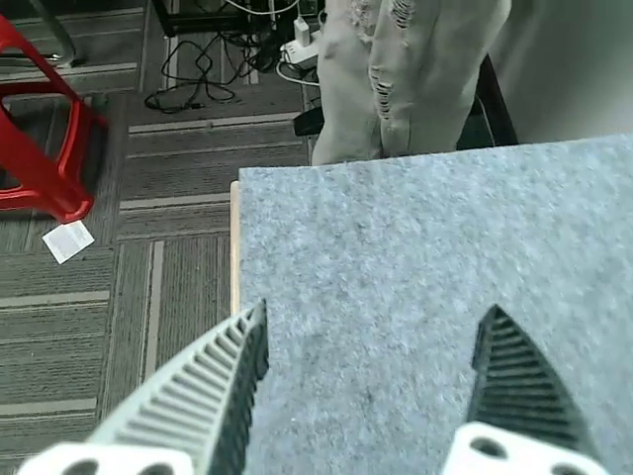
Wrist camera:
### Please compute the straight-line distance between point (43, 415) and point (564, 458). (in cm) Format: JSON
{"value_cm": 124}

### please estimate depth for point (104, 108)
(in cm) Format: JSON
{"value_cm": 133}

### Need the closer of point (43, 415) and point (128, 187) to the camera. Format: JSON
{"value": "point (43, 415)"}

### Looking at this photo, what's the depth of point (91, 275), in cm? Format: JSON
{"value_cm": 115}

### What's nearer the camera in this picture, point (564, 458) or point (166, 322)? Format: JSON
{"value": "point (564, 458)"}

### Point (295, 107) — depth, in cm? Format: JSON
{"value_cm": 131}

